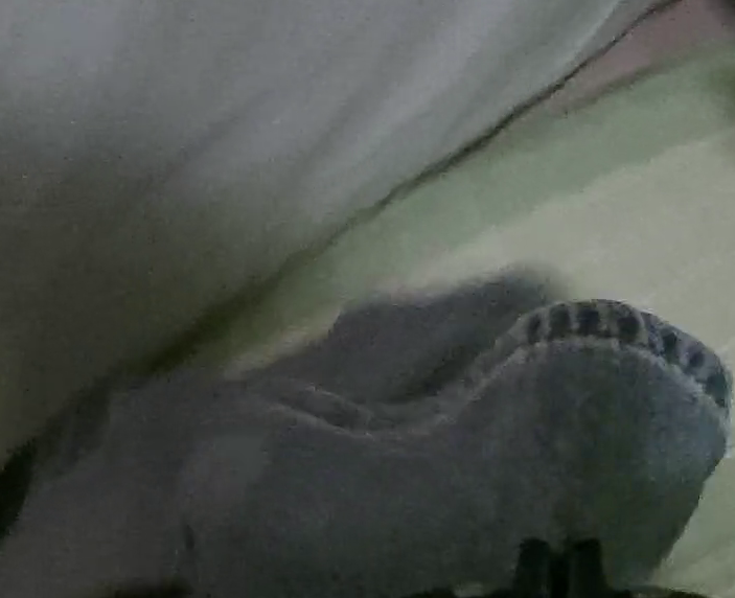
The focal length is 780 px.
(1) How far would I have to move to get from the spot at (17,398) to the spot at (159,2) in a straight line?
1) 21.8 cm
2) 35.5 cm
Solution: 1
(2) Give me the range from the camera to the spot at (393,196).
1) 28.0 cm
2) 45.6 cm
Solution: 2
(3) Which is the more distant of the spot at (159,2) and the spot at (161,323)?
1) the spot at (161,323)
2) the spot at (159,2)
Solution: 1
(4) Between the spot at (17,398) and the spot at (664,274), which is at greater depth?
1) the spot at (17,398)
2) the spot at (664,274)
Solution: 1
(5) What's the range from the camera to the spot at (109,31)?
1) 18.0 cm
2) 28.5 cm
Solution: 2
(6) I want to know how far the spot at (175,270) is from the camera.
1) 26.7 cm
2) 38.3 cm
Solution: 2
